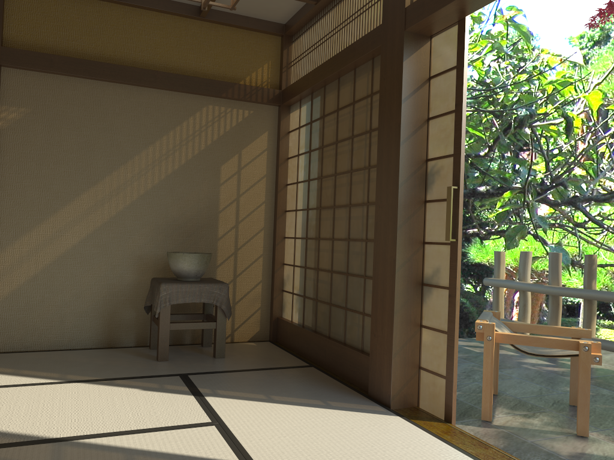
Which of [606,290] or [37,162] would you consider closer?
[37,162]

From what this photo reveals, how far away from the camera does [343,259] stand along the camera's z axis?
12.9 feet

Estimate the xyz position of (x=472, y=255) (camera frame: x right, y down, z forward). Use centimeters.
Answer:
(276, 43, 887)

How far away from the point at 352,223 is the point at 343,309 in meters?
0.64

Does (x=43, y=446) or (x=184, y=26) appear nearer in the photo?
(x=43, y=446)

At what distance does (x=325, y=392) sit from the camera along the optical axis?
11.0 feet

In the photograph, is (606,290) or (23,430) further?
(606,290)

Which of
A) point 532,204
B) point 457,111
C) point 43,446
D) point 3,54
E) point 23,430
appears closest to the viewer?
point 43,446

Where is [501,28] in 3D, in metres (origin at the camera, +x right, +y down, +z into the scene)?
(3.20, -3.32, 8.76)

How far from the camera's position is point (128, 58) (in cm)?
453

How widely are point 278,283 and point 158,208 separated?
1289 millimetres

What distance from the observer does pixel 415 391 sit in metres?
3.17

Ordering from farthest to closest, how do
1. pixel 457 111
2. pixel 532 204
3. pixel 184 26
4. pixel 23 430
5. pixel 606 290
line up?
1. pixel 532 204
2. pixel 606 290
3. pixel 184 26
4. pixel 457 111
5. pixel 23 430

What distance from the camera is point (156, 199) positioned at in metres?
4.63

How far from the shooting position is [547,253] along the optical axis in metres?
8.26

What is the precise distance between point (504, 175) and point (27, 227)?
23.2 ft

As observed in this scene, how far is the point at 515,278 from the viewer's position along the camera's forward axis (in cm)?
852

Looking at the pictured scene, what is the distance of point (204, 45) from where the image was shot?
4790 mm

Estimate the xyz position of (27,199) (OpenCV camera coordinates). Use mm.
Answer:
(-2219, -241, 4228)

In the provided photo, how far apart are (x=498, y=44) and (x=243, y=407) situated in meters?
7.89

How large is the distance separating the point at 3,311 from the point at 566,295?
501 centimetres

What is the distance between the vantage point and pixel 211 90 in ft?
15.6

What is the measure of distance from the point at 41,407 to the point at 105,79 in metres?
2.70
